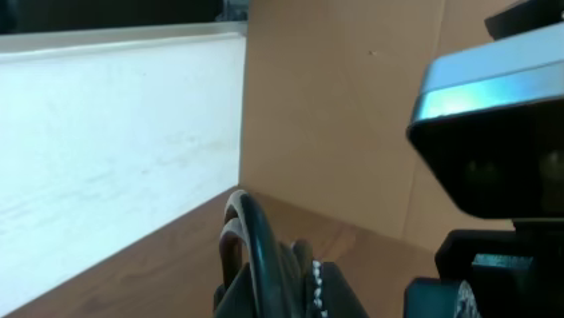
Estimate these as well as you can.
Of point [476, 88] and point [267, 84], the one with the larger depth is point [267, 84].
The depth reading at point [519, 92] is 3.4 inches.
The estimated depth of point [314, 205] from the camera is 38.7 inches.
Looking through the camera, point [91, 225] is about 28.6 inches away.
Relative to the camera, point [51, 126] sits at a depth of 24.3 inches.
